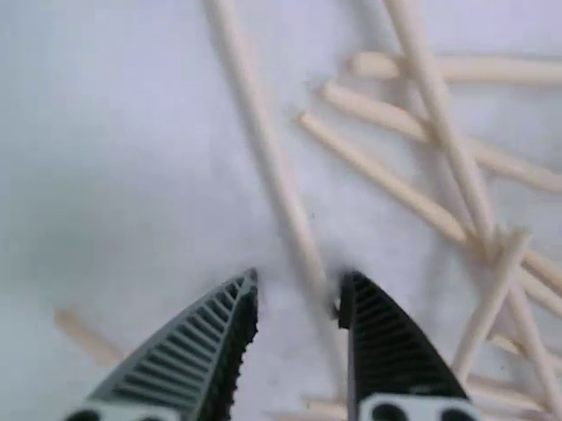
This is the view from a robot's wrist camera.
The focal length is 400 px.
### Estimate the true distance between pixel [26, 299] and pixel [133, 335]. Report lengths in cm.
3.9 centimeters.

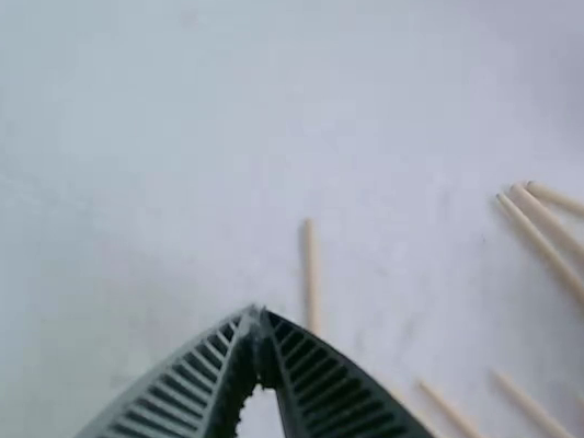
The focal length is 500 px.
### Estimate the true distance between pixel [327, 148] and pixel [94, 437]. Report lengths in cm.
16.6 centimeters.

